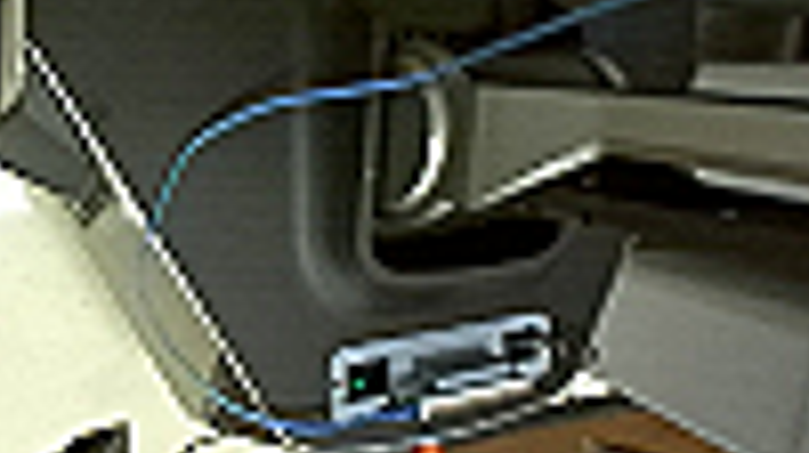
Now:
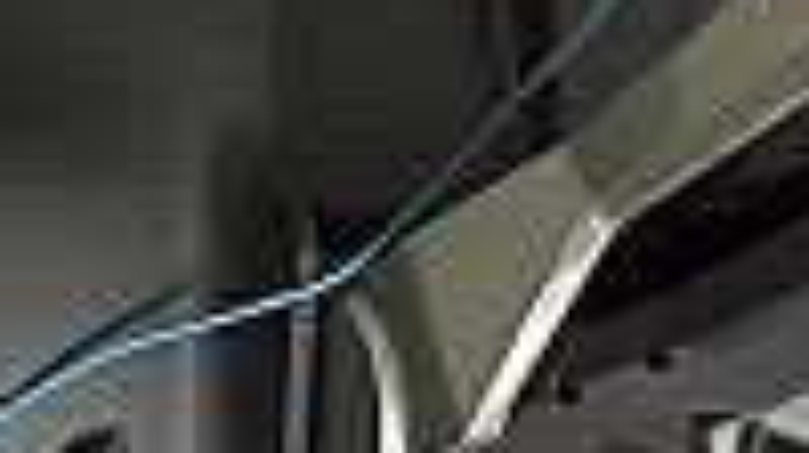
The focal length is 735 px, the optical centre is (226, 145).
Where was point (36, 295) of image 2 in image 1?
[208, 70]
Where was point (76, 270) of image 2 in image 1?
[231, 55]
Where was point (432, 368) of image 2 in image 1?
[463, 96]
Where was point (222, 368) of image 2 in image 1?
[323, 115]
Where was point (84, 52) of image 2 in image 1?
out of view
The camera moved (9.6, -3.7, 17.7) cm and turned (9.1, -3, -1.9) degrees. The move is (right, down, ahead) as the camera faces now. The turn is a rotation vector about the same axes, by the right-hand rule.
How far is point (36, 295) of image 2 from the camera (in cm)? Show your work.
Same point in image 1: (208, 70)
Lens distortion: small
With the camera's turn undone = (208, 70) rotated by (-9.1, 3, 1.9) degrees = (247, 187)
Parallax in x = 247 - 36 = 211 px
Pixels from centre = 247 - 226 = 21 px
Depth = (focal length · move right - pixels from centre · move ahead) / parallax = (735 · 9.6 - 21 · 17.7) / 211 = (7056 - 371.7) / 211 = 6684.3 / 211 = 31.7 cm
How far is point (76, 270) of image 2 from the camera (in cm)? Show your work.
Same point in image 1: (231, 55)
Lens distortion: small
With the camera's turn undone = (231, 55) rotated by (-9.1, 3, 1.9) degrees = (270, 173)
Parallax in x = 270 - 76 = 194 px
Pixels from centre = 270 - 226 = 44 px
Depth = (focal length · move right - pixels from centre · move ahead) / parallax = (735 · 9.6 - 44 · 17.7) / 194 = (7056 - 778.8) / 194 = 6277.2 / 194 = 32.4 cm
